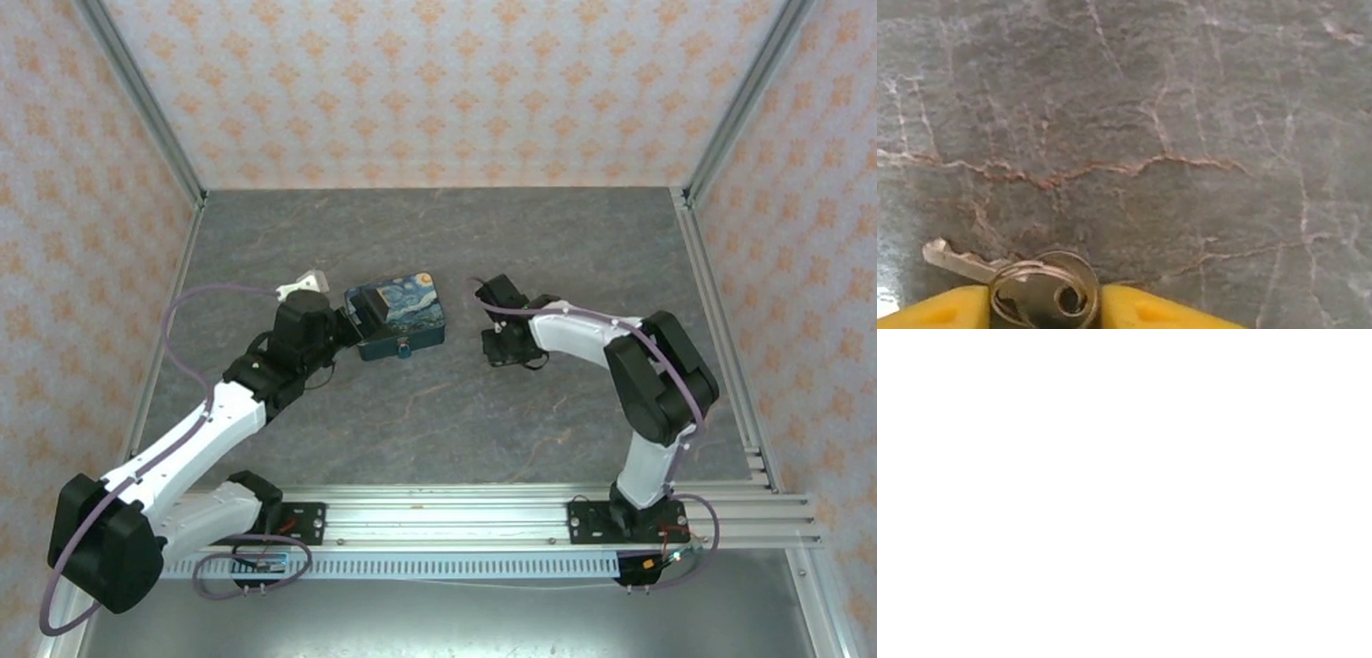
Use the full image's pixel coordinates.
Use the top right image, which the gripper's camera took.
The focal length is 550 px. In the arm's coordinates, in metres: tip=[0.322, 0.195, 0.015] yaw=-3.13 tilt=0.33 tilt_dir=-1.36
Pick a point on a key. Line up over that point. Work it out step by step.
Key: at (1037, 292)
Where the gripper would land: (1047, 311)
Offset right in the picture ≈ -0.002 m
Offset up in the picture ≈ 0.004 m
Picture right, in the arm's axes = (cos(yaw), sin(yaw)) = (cos(-3.13), sin(-3.13)) = (-1.000, -0.012)
Picture up, in the arm's axes = (-sin(yaw), cos(yaw)) = (0.012, -1.000)
Move = offset right × picture right + offset up × picture up = -0.002 × (-1.000, -0.012) + 0.004 × (0.012, -1.000) = (0.002, -0.004) m
New position = tip + move = (0.322, 0.195) + (0.002, -0.004) = (0.324, 0.191) m
Length of the move = √(0.002² + (-0.004)²) = 0.004 m
Lined up before the move (within 0.02 m)? 0.004 < 0.02, so yes
